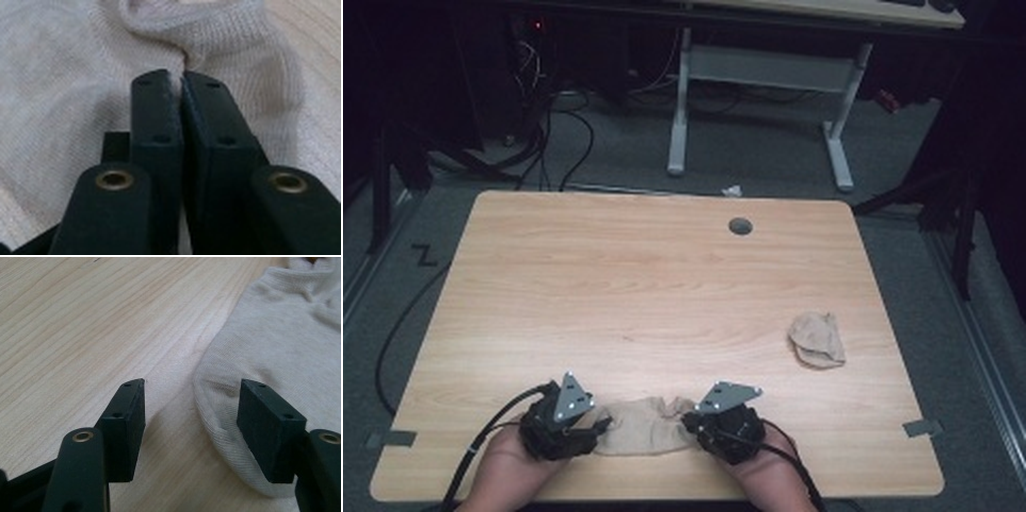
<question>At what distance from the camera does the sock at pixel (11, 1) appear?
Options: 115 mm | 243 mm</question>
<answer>115 mm</answer>
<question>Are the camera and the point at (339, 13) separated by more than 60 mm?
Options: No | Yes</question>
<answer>Yes</answer>
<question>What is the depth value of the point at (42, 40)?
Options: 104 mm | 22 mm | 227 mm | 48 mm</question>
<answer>104 mm</answer>
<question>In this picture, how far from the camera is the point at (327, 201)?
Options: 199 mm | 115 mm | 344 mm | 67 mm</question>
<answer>67 mm</answer>
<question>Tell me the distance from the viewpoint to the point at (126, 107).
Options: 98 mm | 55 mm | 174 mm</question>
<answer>98 mm</answer>
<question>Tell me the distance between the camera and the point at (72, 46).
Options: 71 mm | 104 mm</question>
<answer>104 mm</answer>
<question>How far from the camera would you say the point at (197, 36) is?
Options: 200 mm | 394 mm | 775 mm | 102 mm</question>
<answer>102 mm</answer>
